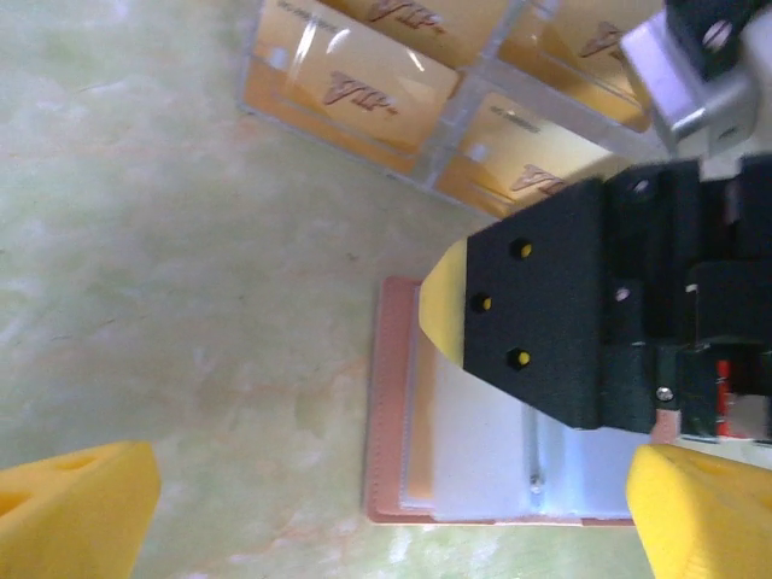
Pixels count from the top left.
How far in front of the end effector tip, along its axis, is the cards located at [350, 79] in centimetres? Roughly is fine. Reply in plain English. Still 16 cm.
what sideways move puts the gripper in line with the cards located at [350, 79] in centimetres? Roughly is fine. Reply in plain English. Roughly 2 cm to the left.
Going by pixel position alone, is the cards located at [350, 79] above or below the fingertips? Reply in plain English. The cards located at [350, 79] appears above the fingertips in the photo.
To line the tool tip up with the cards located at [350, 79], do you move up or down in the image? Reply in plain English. Up, toward the cards located at [350, 79].
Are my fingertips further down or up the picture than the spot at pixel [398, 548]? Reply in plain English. The fingertips are further up in the picture.
